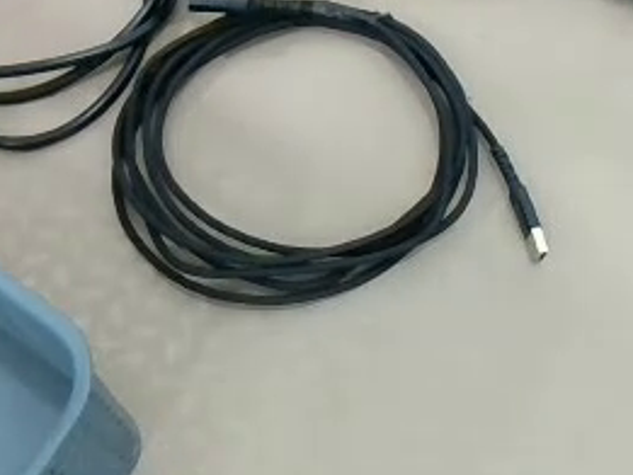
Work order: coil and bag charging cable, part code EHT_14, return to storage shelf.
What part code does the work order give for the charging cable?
EHT_14

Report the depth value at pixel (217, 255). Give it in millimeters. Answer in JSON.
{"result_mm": 387}

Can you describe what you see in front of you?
A black cable is wound into a loose coil on a pale surface, with a metal-tipped plug sticking out to the right. Part of another dark cable shows at the upper left, and the corner of a blue plastic container is at the lower left.

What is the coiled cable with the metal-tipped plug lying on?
It is lying on a pale, greyish-beige surface.

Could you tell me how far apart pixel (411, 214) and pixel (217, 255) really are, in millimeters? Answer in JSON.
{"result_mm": 89}

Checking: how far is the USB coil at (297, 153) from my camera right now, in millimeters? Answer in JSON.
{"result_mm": 418}

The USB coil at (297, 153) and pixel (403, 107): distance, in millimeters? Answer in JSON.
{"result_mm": 58}

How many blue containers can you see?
I can see one blue container, only partly in view.

